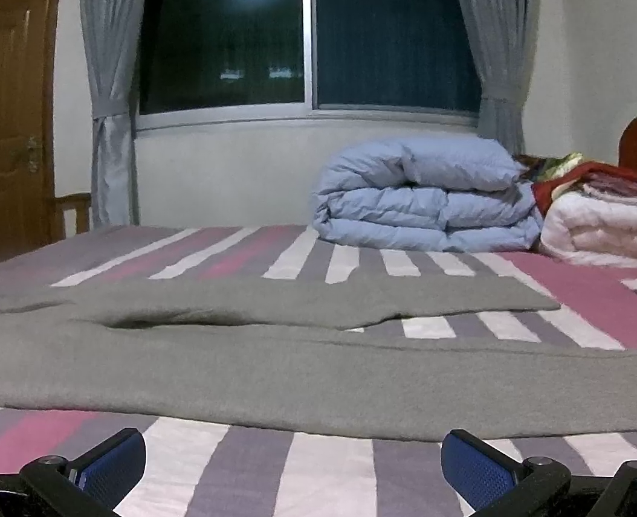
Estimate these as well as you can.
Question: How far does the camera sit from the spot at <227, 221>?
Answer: 198.1 cm

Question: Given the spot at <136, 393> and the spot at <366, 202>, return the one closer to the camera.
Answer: the spot at <136, 393>

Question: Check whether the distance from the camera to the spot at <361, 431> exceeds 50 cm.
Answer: no

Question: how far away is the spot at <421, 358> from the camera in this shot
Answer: 42.4 cm

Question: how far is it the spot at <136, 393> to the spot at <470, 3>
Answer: 204.6 cm

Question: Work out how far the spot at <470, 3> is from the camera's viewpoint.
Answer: 170.9 cm

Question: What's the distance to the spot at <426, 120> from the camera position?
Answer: 193.0 cm

